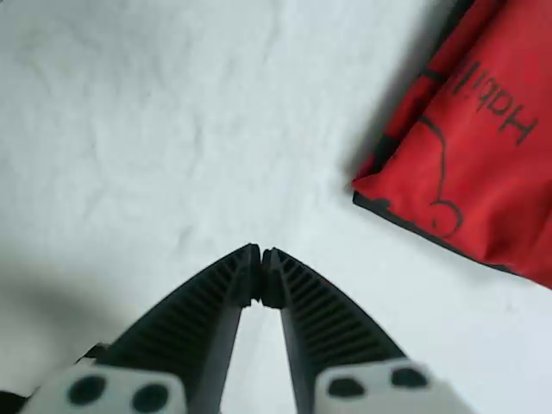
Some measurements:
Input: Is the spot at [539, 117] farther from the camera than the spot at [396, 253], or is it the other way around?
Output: the spot at [396, 253]
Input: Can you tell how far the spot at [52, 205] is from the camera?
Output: 23.7 cm
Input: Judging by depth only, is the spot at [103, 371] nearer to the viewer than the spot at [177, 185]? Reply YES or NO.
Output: YES
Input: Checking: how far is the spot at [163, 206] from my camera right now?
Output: 24.4 cm
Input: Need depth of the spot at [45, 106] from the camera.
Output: 22.3 cm
